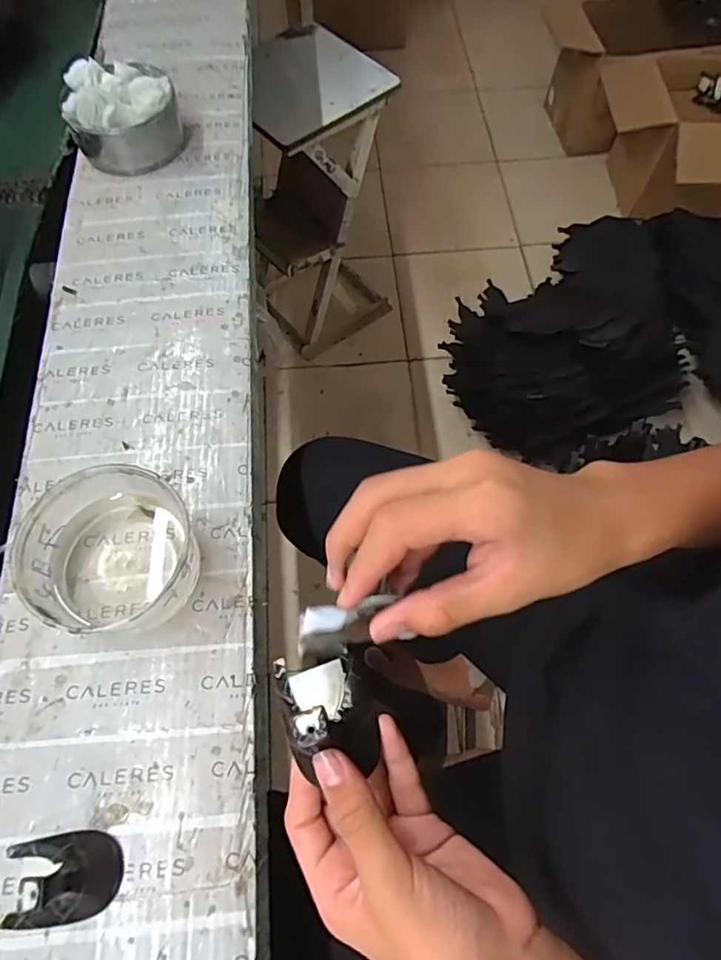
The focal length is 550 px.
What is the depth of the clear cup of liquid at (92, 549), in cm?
40.5
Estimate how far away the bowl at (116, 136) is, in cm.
60.5
